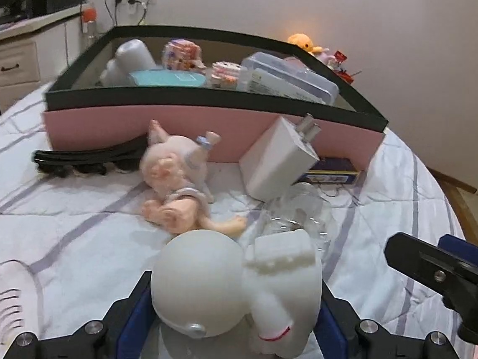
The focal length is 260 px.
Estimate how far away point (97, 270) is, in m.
0.12
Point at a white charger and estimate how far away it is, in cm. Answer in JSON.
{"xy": [277, 163], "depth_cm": 15.9}
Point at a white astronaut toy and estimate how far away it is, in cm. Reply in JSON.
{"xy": [202, 289], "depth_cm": 8.6}
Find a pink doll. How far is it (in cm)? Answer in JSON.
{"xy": [172, 176], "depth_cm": 12.9}
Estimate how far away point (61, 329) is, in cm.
9.3
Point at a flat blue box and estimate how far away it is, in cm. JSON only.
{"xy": [335, 174], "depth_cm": 20.0}
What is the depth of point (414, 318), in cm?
13.0
